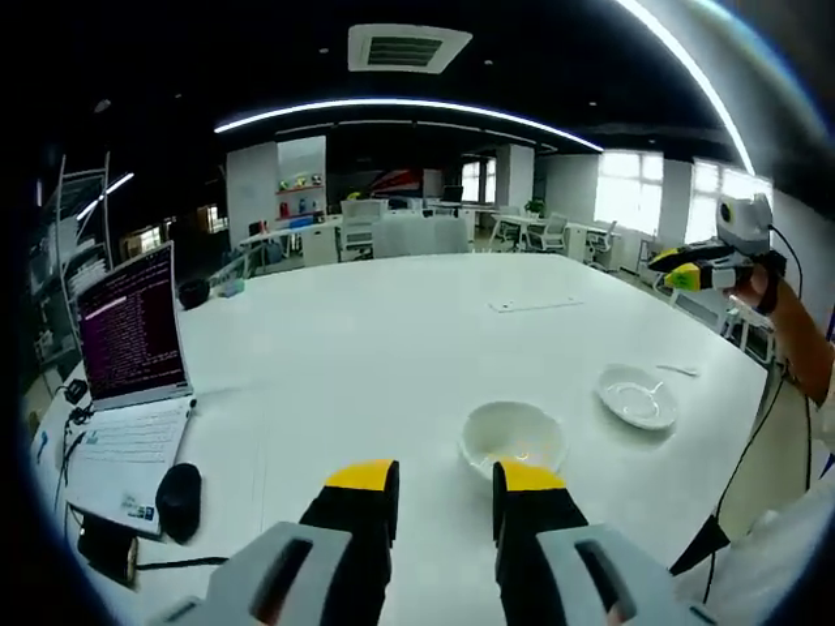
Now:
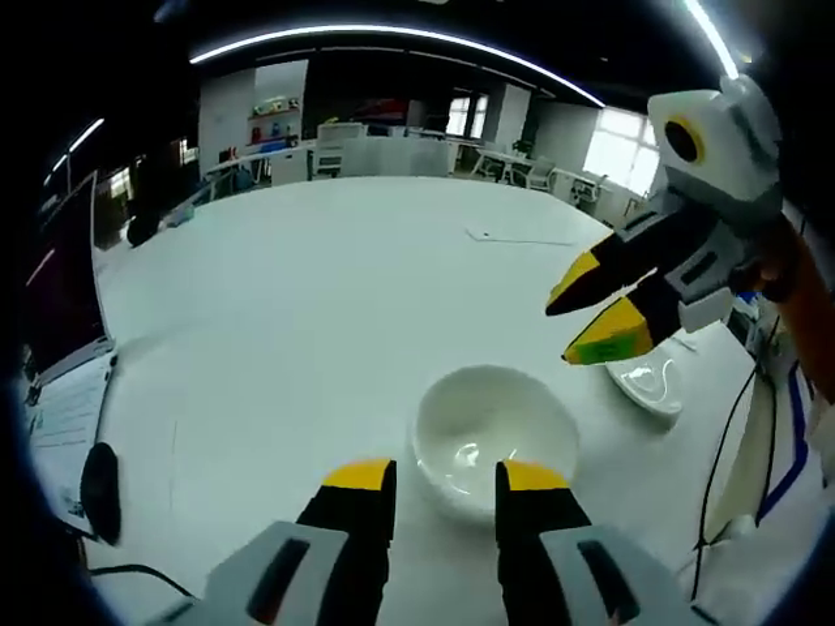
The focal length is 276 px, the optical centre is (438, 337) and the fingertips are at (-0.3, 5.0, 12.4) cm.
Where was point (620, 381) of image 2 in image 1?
[610, 405]
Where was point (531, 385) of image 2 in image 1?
[536, 412]
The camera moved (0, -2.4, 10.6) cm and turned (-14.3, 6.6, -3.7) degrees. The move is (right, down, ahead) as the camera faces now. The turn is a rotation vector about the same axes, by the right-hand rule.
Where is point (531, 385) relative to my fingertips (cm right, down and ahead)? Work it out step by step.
Match in image 1: (536, 412)
Lens distortion: too large to triangulate
Depth by eye ≈ 17.1 cm
Right of the camera ≈ 6.1 cm
Down from the camera ≈ 3.1 cm
From the fingertips = (right, down, depth) - fingertips = (6.1, 3.1, 17.1) - (-0.3, 5.0, 12.4) = (6.4, -1.9, 4.7) cm
Between the fingers? no
